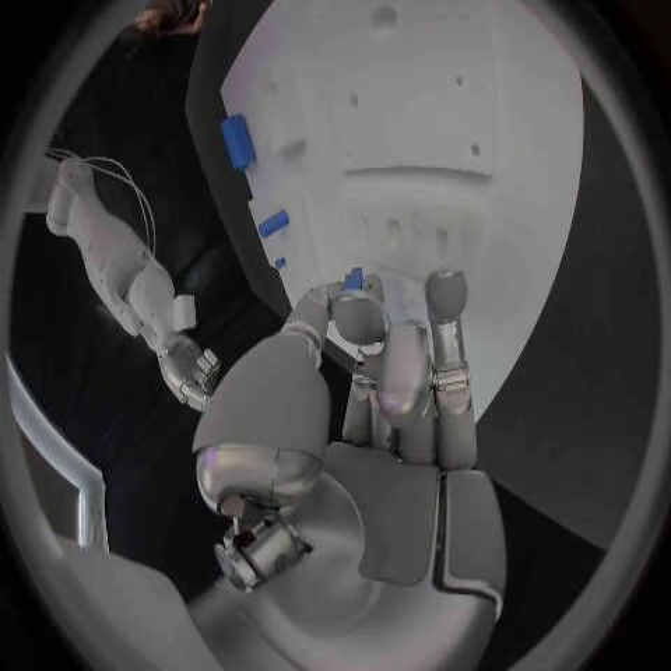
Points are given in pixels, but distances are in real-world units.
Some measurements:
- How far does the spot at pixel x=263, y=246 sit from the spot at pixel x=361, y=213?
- Straight-line distance, the spot at pixel x=361, y=213 to the spot at pixel x=263, y=246: 0.230m.
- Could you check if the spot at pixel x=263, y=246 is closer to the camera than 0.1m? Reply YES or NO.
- NO
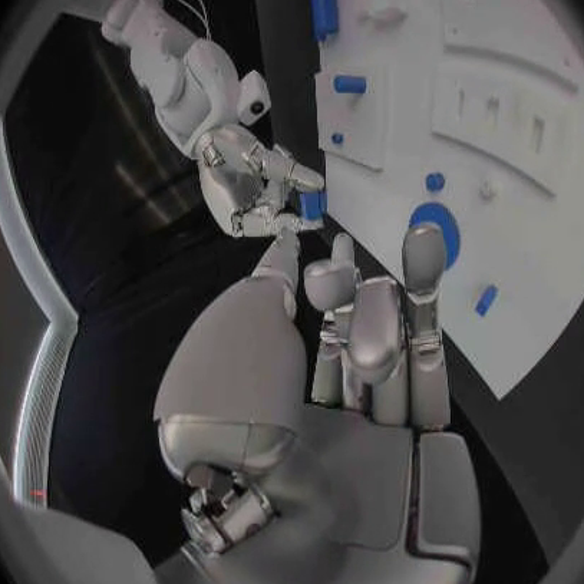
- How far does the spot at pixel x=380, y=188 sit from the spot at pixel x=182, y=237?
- Straight-line distance, the spot at pixel x=182, y=237 to the spot at pixel x=380, y=188: 1.547m.
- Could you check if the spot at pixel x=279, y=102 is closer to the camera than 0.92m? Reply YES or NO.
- YES
